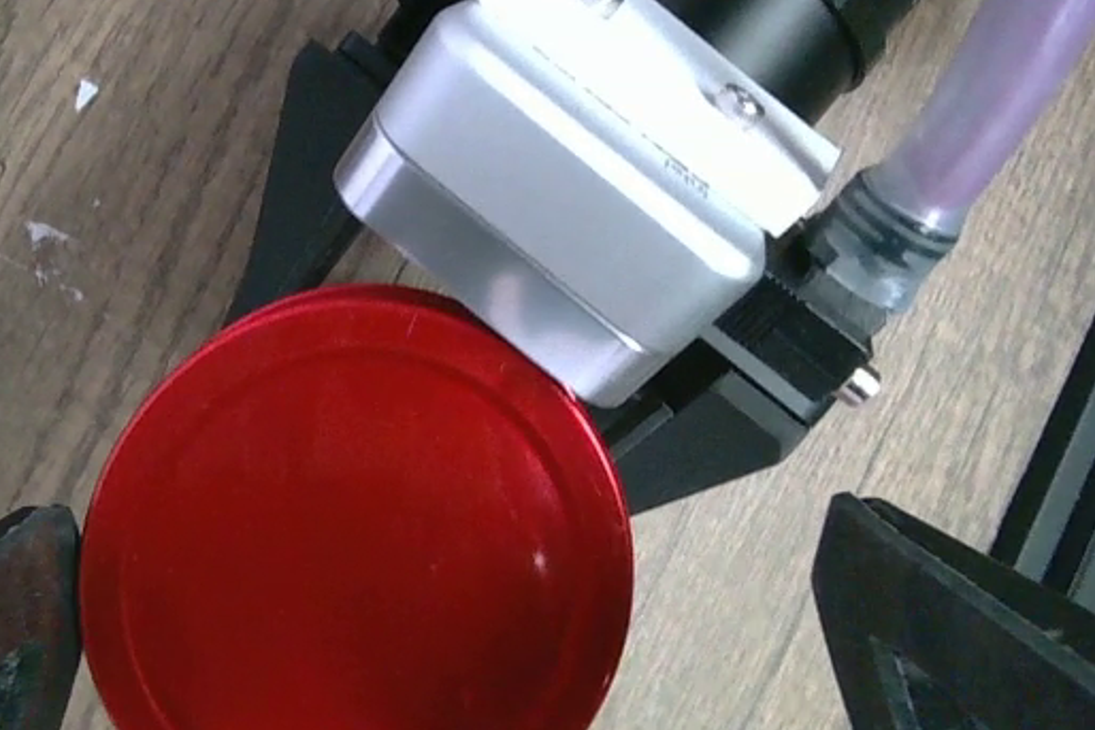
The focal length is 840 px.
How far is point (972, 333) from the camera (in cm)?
22.9
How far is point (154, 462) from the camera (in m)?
0.093
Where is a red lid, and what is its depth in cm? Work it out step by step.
Pixel: (361, 548)
Endpoints: (88, 519), (627, 519)
Apparent size = 627 - 88 = 539 px
Real size: about 6.0 cm
Distance = focal length * real size / apparent size = 840 * 6.0 / 539 = 9.4 cm
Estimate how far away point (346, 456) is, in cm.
9.3
